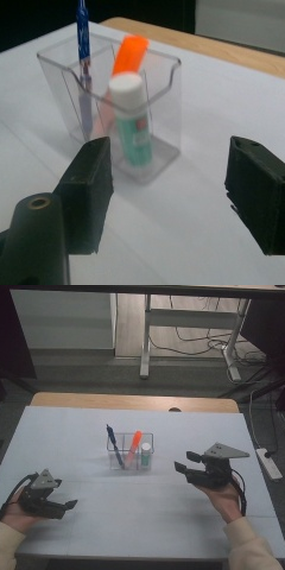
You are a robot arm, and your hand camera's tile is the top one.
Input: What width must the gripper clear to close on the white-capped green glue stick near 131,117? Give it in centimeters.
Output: 2.3 centimetres
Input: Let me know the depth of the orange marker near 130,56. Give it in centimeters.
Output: 21.3 centimetres
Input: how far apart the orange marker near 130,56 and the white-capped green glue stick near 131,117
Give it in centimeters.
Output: 6.1 centimetres
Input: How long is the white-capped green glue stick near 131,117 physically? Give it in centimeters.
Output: 8.1 centimetres
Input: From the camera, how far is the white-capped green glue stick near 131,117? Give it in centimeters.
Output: 18.3 centimetres
